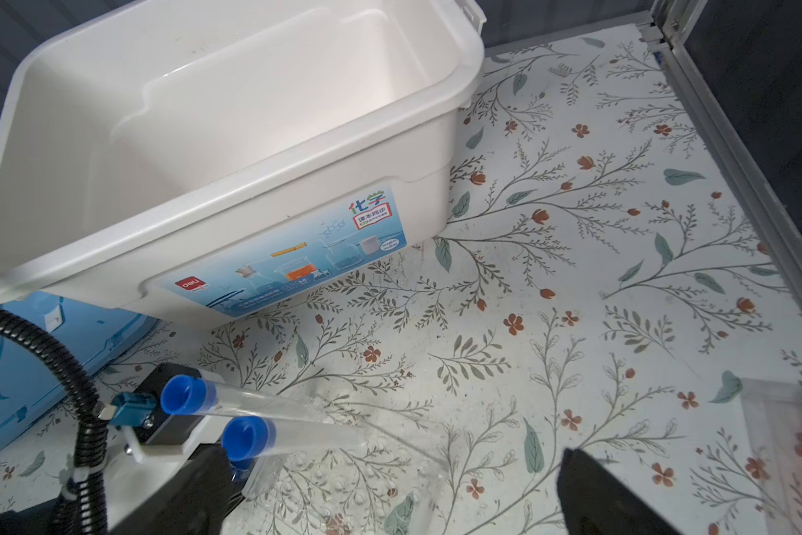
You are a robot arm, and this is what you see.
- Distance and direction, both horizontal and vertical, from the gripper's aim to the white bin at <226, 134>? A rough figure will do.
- left 184 millimeters / up 48 millimeters
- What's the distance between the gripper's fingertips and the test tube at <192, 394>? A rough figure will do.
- 104 millimeters
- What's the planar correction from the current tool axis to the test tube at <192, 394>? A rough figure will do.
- left 87 millimeters / down 24 millimeters
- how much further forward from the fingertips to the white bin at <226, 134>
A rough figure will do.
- 347 millimeters
